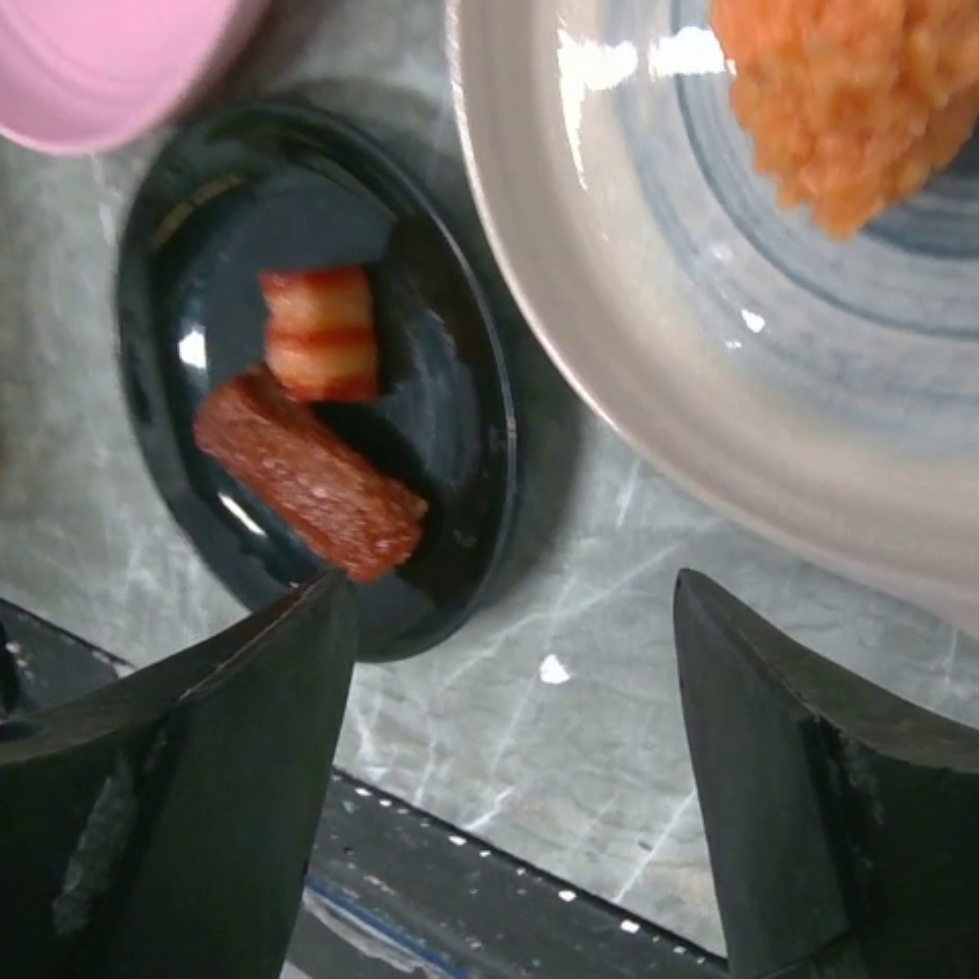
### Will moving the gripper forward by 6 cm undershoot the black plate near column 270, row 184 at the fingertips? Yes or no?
yes

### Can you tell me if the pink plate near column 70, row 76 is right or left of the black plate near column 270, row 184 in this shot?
left

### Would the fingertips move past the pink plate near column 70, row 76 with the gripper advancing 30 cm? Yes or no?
yes

